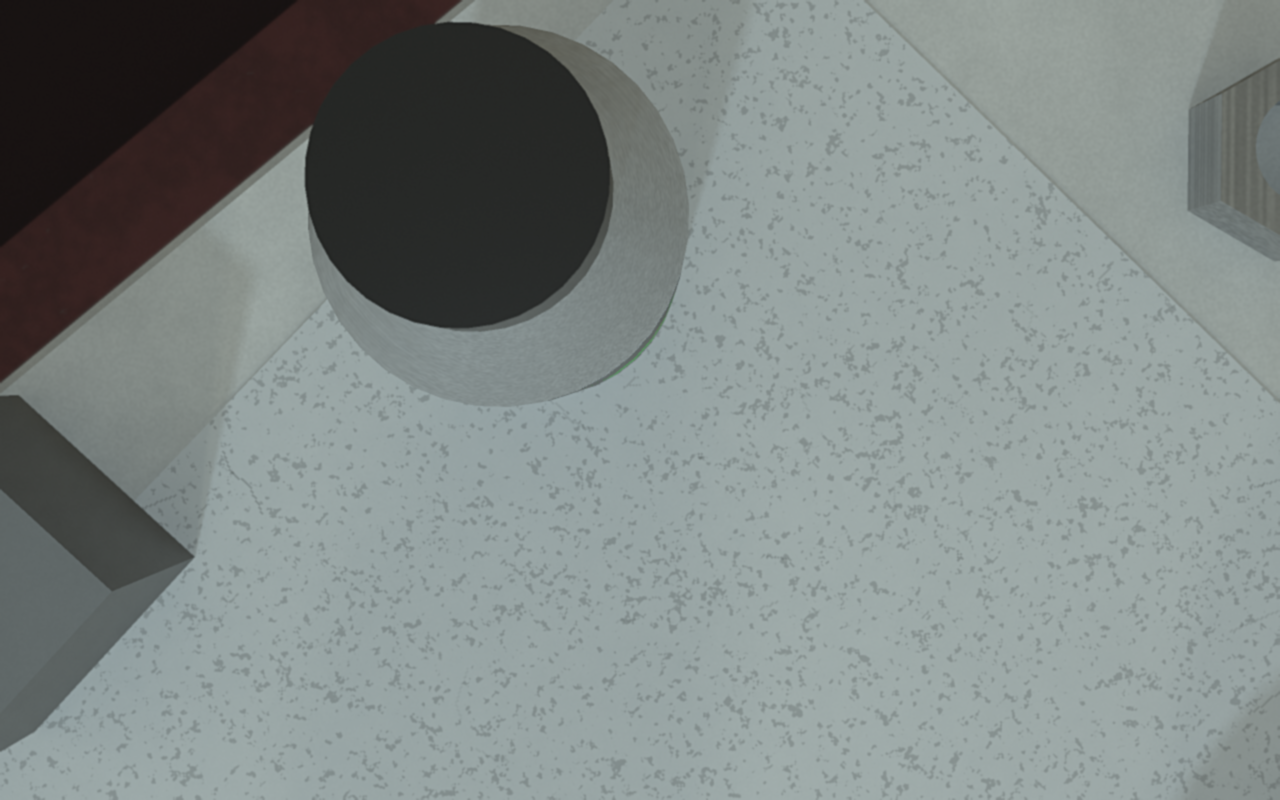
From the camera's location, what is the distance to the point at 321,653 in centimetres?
28.6

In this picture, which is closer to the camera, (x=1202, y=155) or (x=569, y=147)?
(x=569, y=147)

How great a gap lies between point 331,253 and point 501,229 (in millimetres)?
17

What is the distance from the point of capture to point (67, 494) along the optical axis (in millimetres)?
262

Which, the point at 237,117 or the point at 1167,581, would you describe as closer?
the point at 1167,581

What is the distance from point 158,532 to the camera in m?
0.282

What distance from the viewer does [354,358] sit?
0.285m

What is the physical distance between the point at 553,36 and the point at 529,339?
0.041 metres

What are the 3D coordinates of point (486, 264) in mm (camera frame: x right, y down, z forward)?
(-15, -13, 151)

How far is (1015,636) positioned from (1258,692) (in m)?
0.046

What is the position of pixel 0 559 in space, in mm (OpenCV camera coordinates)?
(-100, 25, 242)

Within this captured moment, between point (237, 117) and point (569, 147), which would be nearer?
point (569, 147)

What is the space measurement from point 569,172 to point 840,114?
0.143 metres

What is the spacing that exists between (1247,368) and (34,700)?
0.222m

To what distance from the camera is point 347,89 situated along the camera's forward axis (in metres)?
0.151

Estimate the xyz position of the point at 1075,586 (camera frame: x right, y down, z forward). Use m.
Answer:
(0.080, 0.034, 0.285)

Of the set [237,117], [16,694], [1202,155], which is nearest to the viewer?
[16,694]

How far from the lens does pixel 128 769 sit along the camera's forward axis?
0.287m

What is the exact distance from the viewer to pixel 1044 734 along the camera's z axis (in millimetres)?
285

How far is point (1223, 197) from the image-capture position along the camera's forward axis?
26.7cm

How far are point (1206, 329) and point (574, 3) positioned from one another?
5.15 inches

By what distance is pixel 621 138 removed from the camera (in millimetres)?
176

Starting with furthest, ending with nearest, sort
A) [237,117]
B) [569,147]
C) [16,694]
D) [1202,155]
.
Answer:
[237,117]
[1202,155]
[16,694]
[569,147]
